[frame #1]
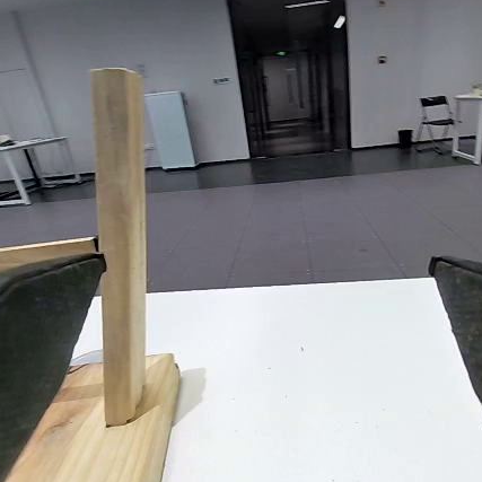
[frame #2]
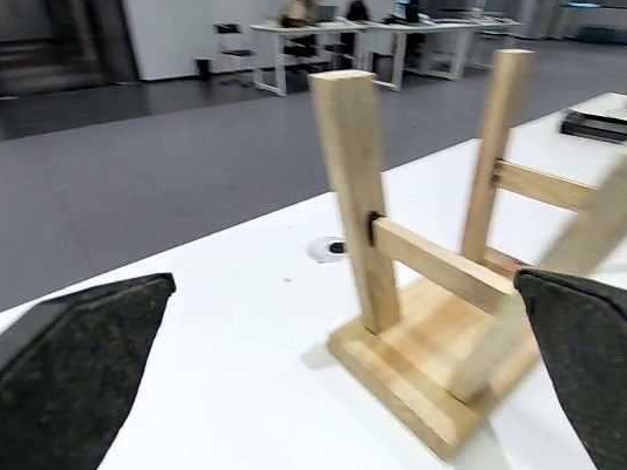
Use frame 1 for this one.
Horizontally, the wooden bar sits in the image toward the left.
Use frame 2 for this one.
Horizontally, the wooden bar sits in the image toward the right.
